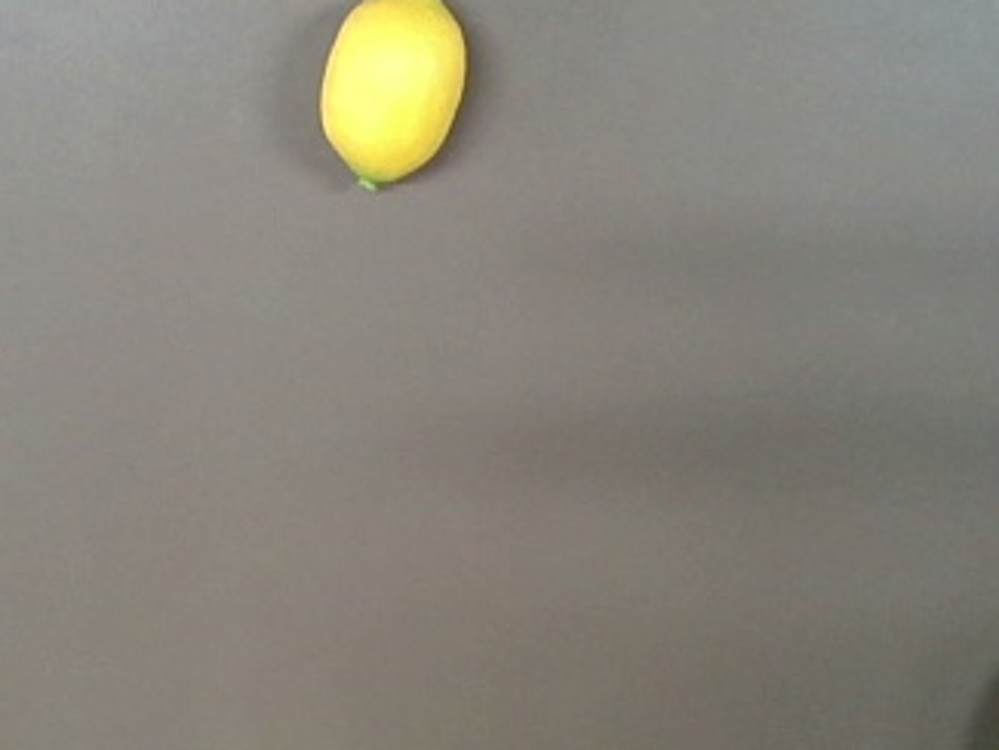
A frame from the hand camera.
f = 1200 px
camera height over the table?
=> About 0.593 meters.
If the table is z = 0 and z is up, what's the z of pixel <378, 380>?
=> About 0.000 meters.
